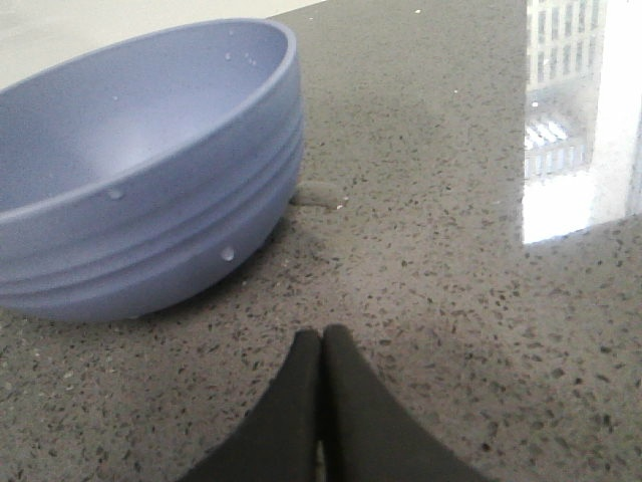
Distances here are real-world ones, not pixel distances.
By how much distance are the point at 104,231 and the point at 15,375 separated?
0.099m

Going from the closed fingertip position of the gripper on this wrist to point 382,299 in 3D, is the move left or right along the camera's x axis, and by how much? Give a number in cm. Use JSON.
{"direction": "right", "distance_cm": 1.9}

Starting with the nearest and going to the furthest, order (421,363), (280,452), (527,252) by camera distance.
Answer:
(280,452) → (421,363) → (527,252)

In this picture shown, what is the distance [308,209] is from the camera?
22.4 cm

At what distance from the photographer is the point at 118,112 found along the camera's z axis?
0.817 ft

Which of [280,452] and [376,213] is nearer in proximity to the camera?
[280,452]

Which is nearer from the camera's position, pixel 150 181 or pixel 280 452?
pixel 280 452

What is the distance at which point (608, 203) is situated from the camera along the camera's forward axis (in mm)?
182

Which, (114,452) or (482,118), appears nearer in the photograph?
(114,452)

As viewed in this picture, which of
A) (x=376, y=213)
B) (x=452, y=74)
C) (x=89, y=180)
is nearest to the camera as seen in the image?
(x=376, y=213)

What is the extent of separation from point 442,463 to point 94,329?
0.545 ft

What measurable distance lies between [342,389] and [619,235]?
13.0cm

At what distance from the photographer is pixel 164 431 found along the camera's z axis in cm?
14.9

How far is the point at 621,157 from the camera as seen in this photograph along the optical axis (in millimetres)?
201

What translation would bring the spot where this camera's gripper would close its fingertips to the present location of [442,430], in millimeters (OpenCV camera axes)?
(30, 21, 13)

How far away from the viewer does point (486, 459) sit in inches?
4.80

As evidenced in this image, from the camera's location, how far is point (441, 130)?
0.251 meters

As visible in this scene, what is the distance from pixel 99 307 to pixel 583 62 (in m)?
0.269

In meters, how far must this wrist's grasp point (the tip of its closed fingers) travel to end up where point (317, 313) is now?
0.055

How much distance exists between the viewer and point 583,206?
0.601ft

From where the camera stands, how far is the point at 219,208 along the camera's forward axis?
5.61 inches

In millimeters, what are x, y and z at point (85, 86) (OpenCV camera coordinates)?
(-115, -69, 239)

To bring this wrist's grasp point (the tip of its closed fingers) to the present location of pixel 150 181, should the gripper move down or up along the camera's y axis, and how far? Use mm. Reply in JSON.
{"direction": "up", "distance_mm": 44}

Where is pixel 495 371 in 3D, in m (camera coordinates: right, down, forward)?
(0.048, 0.040, 0.140)

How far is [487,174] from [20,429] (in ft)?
0.652

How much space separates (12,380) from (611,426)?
0.195 metres

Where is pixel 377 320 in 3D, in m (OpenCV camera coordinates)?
(0.018, 0.030, 0.164)
